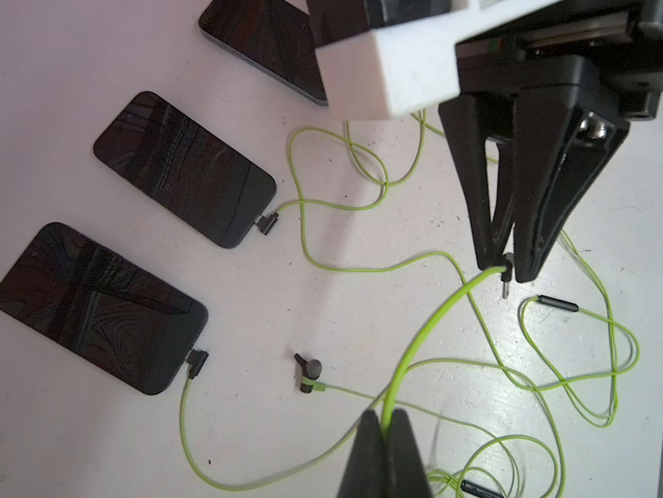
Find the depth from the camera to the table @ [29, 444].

The table sits about 0.261 m away.

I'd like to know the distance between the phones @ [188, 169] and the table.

Close to 0.220 m.

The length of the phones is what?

About 0.150 m, I think.

